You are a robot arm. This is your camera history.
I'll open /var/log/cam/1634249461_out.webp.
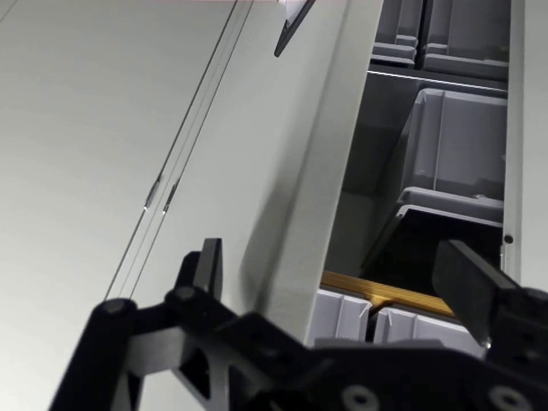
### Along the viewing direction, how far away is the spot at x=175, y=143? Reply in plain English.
As far as I can tell, the spot at x=175, y=143 is 0.829 m from the camera.

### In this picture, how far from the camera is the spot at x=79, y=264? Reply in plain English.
The camera is separated from the spot at x=79, y=264 by 0.719 m.

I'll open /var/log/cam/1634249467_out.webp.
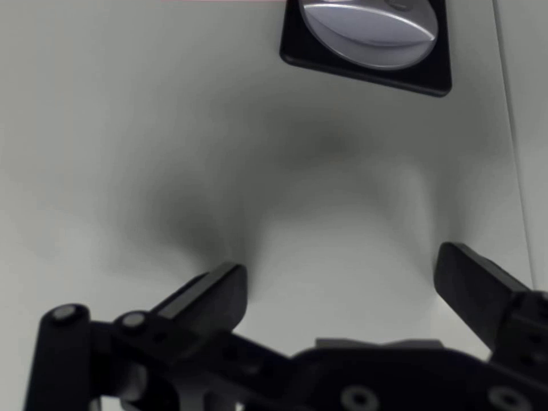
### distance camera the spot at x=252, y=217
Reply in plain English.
The z-distance from the camera to the spot at x=252, y=217 is 0.180 m.

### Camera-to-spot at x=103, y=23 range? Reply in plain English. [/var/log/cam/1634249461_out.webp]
In camera coordinates, the spot at x=103, y=23 has a depth of 0.998 m.

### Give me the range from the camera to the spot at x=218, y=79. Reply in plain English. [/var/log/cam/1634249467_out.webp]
The camera's distance to the spot at x=218, y=79 comes out to 0.183 m.

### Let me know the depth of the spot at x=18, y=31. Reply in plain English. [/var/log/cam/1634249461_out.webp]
From the lens, the spot at x=18, y=31 is about 0.999 m away.

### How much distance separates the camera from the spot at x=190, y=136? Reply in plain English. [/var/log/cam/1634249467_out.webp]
The camera is separated from the spot at x=190, y=136 by 0.177 m.

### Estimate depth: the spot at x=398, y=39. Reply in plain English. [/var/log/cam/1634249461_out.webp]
From the lens, the spot at x=398, y=39 is about 0.985 m away.

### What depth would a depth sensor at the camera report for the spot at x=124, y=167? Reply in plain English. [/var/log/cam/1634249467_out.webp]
The depth at the spot at x=124, y=167 is 0.169 m.

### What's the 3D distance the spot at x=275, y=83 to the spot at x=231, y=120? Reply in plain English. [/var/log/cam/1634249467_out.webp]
Straight-line distance, the spot at x=275, y=83 to the spot at x=231, y=120: 0.029 m.

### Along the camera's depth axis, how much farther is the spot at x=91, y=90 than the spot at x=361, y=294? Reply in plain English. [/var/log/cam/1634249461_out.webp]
Taking the spot at x=361, y=294 as the reference, the spot at x=91, y=90 is farther away by 0.200 m.

